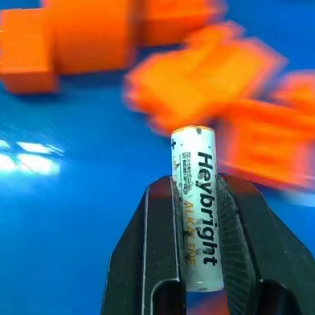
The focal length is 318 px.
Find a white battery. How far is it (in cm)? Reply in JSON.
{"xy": [197, 207], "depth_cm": 9.2}
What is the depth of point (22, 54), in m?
0.124
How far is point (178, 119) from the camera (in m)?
0.124
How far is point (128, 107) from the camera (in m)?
0.137
